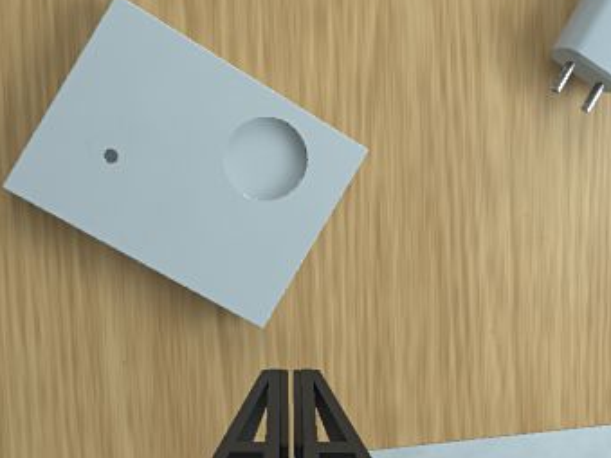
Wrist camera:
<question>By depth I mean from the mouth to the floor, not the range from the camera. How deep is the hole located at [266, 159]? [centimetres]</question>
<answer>0.4</answer>
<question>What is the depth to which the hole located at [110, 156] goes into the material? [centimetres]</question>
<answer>0.5</answer>
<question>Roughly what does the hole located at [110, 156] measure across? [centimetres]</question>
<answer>0.7</answer>
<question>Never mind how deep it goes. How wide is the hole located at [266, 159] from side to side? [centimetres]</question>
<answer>3.9</answer>
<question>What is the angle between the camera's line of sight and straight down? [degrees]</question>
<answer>15</answer>
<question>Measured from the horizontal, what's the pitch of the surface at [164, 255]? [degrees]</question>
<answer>0</answer>
